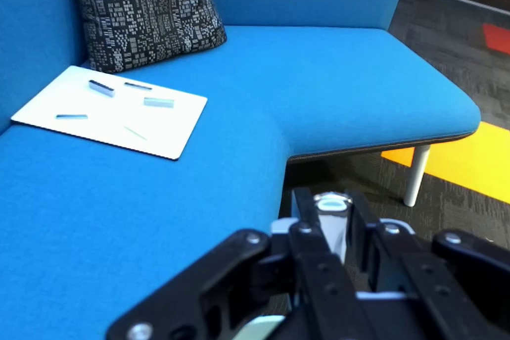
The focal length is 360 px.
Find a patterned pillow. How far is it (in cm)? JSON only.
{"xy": [153, 28], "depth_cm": 77.8}
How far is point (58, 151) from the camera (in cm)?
59.1
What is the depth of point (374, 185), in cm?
130.4
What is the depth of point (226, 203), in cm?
59.2
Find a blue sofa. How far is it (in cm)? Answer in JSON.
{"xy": [218, 192], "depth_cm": 59.9}
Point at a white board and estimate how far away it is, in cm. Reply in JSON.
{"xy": [113, 127], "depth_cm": 64.0}
